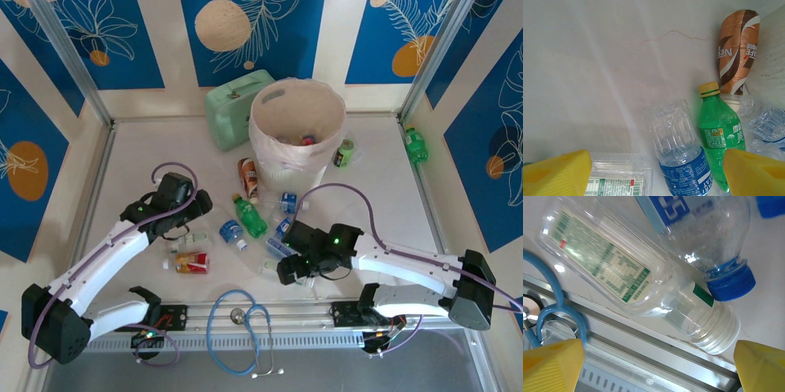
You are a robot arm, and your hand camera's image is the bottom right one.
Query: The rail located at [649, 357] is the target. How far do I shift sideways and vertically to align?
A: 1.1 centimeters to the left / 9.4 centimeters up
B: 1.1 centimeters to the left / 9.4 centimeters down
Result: B
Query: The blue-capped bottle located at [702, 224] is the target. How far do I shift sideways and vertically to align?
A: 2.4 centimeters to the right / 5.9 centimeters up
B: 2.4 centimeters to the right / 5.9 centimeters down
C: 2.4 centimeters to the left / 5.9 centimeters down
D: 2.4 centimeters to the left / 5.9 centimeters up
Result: A
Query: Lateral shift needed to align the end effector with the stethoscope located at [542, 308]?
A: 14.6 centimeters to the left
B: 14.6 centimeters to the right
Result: A
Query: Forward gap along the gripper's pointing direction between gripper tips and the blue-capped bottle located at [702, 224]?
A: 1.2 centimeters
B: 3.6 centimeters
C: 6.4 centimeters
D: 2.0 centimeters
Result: B
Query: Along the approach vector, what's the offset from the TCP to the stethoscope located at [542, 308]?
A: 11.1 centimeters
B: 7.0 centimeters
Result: A
